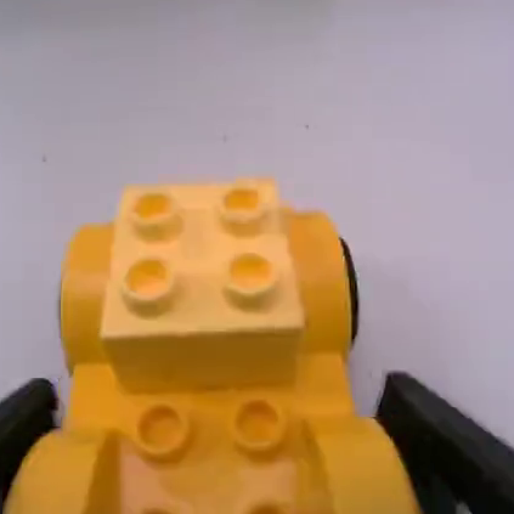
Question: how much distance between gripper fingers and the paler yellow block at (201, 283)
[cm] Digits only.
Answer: 3.1

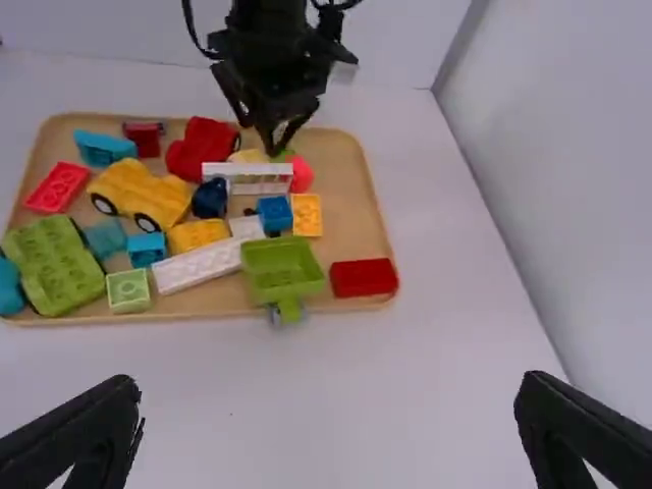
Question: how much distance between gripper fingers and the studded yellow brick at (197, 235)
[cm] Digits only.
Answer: 33.0

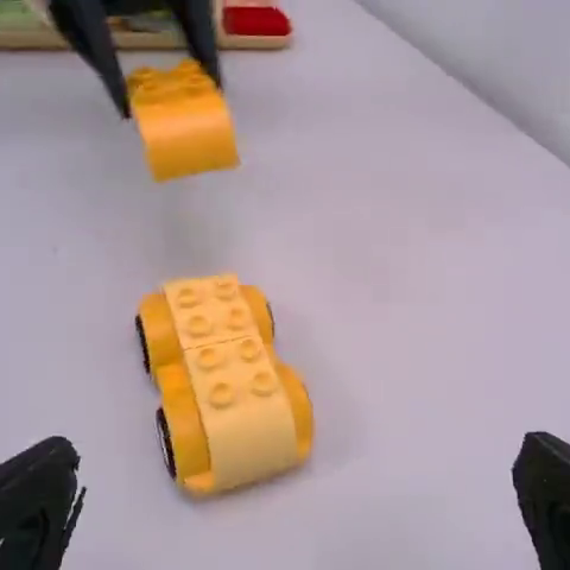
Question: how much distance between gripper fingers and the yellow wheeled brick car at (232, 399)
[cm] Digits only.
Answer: 8.5

